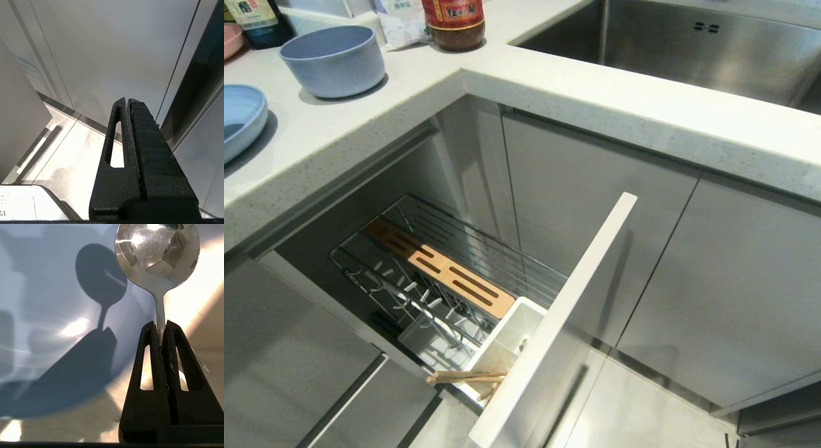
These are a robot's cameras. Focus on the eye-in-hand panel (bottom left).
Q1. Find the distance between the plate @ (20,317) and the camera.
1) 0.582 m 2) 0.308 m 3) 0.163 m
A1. 3

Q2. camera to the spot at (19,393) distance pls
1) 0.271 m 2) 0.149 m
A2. 2

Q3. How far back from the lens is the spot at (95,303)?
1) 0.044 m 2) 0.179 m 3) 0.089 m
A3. 2

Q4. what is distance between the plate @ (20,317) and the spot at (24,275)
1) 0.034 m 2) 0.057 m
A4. 1

